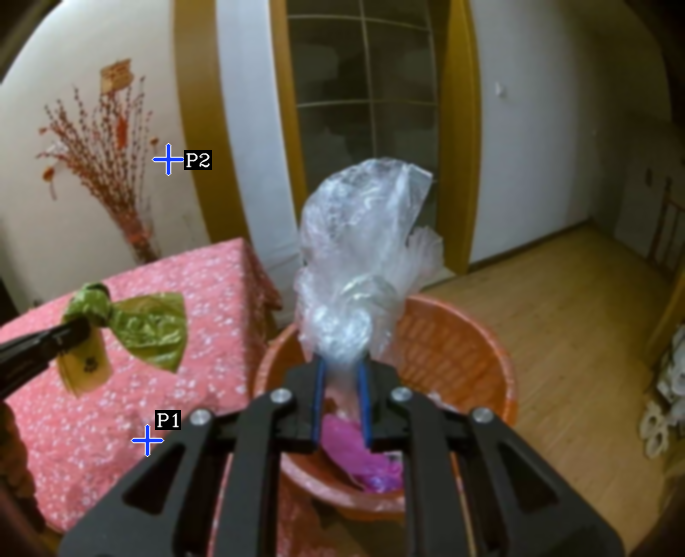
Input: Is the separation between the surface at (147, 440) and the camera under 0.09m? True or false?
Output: False
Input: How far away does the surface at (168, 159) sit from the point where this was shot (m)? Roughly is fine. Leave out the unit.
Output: 0.73
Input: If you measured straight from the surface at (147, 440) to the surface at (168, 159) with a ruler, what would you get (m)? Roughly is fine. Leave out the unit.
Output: 0.91
